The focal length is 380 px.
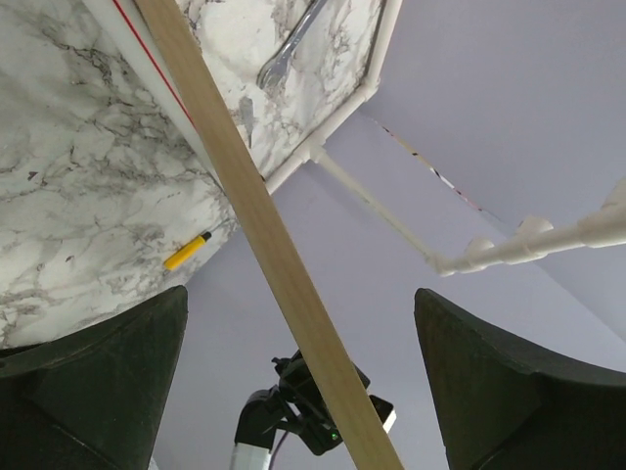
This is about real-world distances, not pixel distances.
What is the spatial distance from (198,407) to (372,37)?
0.85 metres

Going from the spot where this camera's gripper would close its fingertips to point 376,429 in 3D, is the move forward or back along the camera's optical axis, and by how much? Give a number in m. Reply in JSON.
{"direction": "back", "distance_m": 0.024}

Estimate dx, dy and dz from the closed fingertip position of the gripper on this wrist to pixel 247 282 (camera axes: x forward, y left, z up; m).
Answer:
(0.757, 0.155, -0.082)

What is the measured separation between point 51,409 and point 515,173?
817mm

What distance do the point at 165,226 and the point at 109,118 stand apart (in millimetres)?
262

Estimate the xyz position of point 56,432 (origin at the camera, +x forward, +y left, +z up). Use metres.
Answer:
(0.074, 0.051, -0.037)

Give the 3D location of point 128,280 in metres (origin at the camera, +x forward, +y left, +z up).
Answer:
(0.596, 0.294, -0.064)

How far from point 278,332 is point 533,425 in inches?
33.78

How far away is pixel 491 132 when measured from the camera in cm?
70.0

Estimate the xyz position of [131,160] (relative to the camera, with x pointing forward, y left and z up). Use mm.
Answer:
(383, 186, 80)

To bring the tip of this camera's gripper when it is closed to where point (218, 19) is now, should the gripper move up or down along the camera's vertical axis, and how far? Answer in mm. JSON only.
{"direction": "up", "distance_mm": 214}

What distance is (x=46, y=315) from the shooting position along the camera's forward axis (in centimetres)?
47.2

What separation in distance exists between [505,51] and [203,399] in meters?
0.89

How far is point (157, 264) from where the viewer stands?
646 millimetres

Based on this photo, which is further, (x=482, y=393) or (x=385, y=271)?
(x=385, y=271)

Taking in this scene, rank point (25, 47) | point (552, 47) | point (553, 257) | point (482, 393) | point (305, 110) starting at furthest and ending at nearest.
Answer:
point (553, 257) > point (305, 110) > point (552, 47) > point (25, 47) > point (482, 393)

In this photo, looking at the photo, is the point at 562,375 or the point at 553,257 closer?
the point at 562,375

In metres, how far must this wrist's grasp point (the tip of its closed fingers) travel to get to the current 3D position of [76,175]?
0.29

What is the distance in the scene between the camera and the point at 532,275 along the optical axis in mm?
932

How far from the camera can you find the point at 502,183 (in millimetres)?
802

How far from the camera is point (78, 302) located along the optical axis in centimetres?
51.3

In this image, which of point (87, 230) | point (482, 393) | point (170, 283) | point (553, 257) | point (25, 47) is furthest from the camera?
point (553, 257)

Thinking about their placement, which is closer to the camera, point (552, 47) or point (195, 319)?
point (552, 47)

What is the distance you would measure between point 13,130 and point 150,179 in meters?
0.18

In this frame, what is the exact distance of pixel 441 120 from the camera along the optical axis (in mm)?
778

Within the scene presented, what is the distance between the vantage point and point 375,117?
96.0 centimetres

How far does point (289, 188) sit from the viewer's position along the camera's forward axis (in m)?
0.95
